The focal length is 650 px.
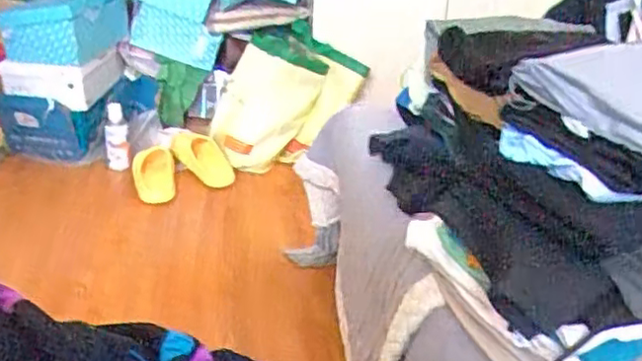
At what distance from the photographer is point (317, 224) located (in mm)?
1451

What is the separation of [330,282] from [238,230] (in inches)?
11.21

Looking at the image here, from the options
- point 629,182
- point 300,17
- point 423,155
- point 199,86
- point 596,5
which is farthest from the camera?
point 199,86

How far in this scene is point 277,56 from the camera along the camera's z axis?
76.83 inches

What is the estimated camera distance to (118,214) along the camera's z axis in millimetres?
1857

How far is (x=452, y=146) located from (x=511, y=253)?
0.690 ft

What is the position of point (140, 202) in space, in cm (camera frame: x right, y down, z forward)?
(-50.1, 6.2, 182.0)

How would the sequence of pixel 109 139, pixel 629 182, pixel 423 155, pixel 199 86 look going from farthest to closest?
1. pixel 199 86
2. pixel 109 139
3. pixel 423 155
4. pixel 629 182

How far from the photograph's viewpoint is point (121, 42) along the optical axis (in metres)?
2.137

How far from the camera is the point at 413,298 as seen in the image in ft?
2.331

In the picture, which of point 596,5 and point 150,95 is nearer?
point 596,5

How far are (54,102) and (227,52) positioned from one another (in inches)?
24.43

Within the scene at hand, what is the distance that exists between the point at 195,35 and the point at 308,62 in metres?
0.556

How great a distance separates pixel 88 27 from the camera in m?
2.112

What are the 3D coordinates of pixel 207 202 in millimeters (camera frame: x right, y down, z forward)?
(-291, 57, 1682)

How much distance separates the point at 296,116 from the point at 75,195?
692 mm

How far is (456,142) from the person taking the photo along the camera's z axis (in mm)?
760

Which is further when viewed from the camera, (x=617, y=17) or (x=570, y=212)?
(x=617, y=17)

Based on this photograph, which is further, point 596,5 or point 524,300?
point 596,5

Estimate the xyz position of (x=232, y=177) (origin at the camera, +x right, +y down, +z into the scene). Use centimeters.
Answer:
(-26.2, -1.0, 194.0)

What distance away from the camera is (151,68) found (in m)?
2.185

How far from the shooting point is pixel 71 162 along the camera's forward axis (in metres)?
1.872

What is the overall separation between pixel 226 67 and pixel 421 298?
171.6 centimetres
